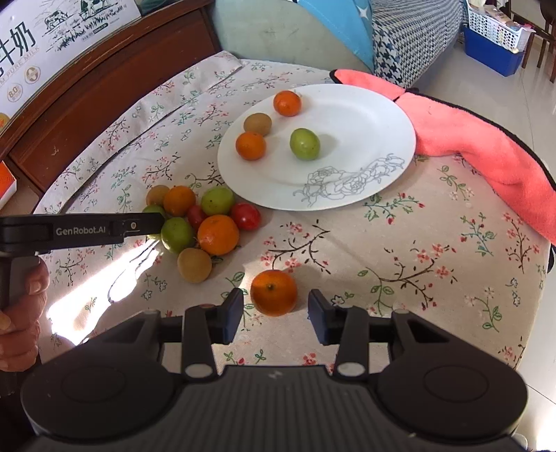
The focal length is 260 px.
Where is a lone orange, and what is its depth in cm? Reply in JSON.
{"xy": [274, 293], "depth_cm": 14.5}
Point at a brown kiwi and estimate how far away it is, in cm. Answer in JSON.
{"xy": [257, 124], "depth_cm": 25.9}
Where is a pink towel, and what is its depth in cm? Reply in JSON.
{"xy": [480, 139], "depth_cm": 17.1}
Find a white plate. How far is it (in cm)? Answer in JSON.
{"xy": [365, 115], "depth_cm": 25.5}
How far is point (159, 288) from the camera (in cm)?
20.9
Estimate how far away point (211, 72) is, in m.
0.405
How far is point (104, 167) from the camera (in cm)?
35.2
